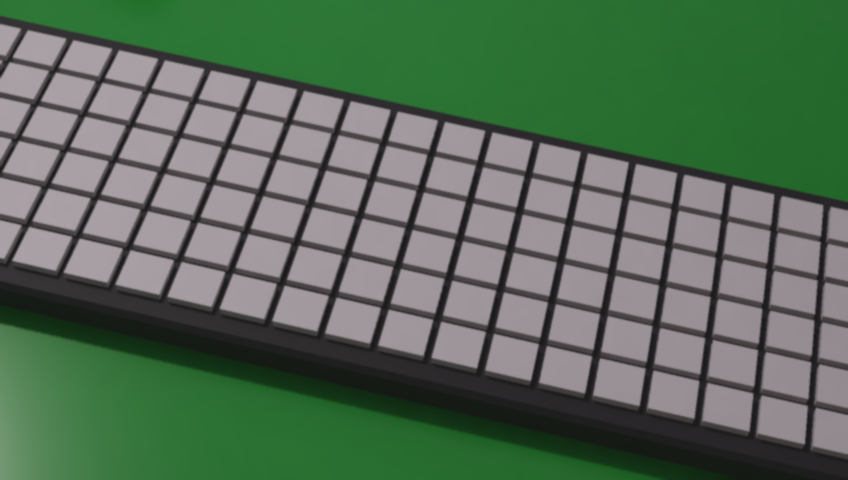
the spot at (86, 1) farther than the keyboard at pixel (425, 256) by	0.095m
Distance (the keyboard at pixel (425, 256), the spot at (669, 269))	0.090m
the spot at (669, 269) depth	0.577m
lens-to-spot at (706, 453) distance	0.533m
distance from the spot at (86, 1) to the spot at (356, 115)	0.139m
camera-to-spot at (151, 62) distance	0.621m
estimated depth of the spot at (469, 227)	0.581m
